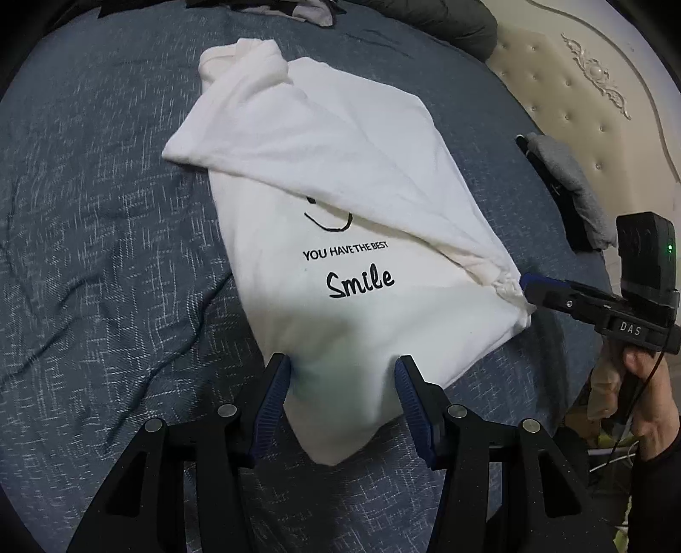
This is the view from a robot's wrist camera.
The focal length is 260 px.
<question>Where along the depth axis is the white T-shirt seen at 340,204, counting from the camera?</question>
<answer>Roughly 15.9 centimeters</answer>
